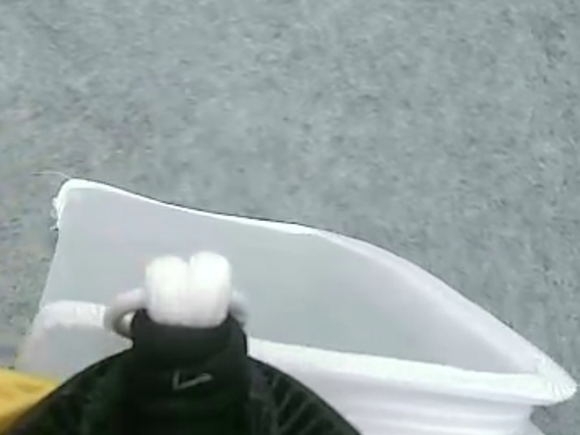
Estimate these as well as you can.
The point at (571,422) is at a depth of 13.7 inches.
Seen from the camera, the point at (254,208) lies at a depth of 13.8 inches.
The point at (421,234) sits 14.3 inches from the camera.
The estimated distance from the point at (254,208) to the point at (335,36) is 4.2 inches.
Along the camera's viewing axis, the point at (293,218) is 13.9 inches out.
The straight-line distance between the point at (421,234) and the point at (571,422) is 4.3 inches.
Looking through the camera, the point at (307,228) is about 13.7 inches away.
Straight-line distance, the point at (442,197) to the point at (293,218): 3.0 inches.
